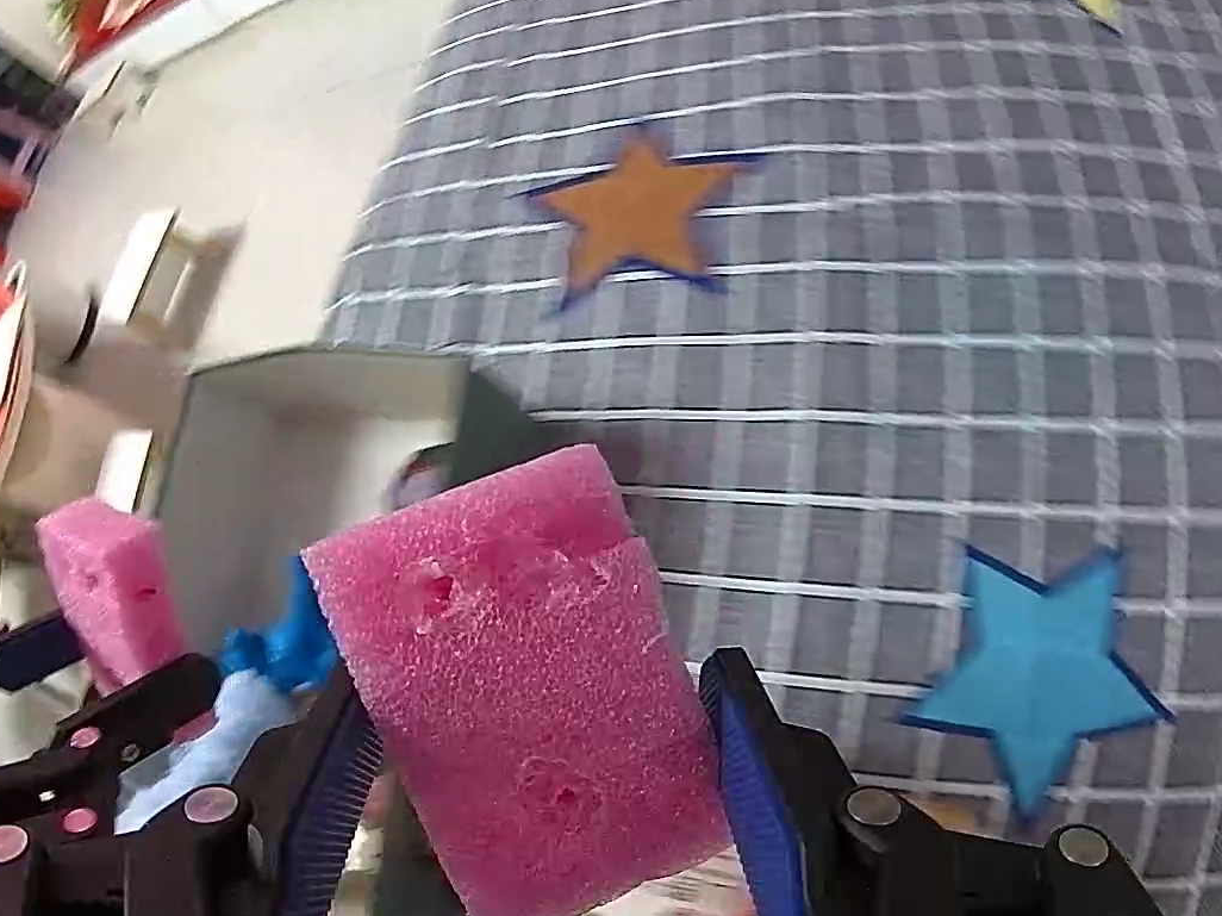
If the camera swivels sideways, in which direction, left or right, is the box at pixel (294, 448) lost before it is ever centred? Right.
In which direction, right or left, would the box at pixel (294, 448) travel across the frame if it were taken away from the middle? Left.
